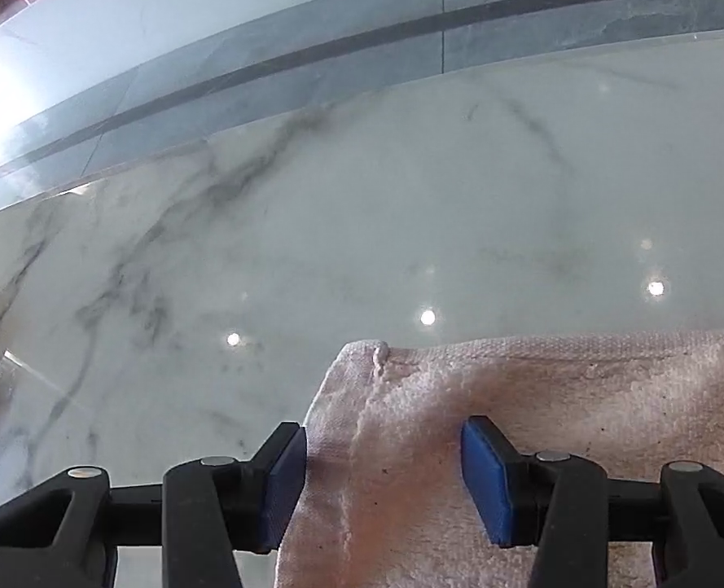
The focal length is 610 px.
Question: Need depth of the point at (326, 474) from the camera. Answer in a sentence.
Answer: Looking through the camera, the point at (326, 474) is about 157 mm away.

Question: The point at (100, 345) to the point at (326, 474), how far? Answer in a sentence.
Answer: The point at (100, 345) and the point at (326, 474) sit about 142 mm from each other.

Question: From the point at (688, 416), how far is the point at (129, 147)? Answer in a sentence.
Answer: Measured in 3D, the distance from the point at (688, 416) to the point at (129, 147) is 1204 mm.

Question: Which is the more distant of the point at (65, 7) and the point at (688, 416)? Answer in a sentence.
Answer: Between the point at (688, 416) and the point at (65, 7), the one that lies farther from the camera is the point at (65, 7).

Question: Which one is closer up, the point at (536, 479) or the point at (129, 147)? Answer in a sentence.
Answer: The nearer to the camera, of the point at (536, 479) and the point at (129, 147), is the point at (536, 479).

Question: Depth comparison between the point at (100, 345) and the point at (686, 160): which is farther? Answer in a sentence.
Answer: For the point at (100, 345) versus the point at (686, 160), the deeper object is the point at (100, 345).

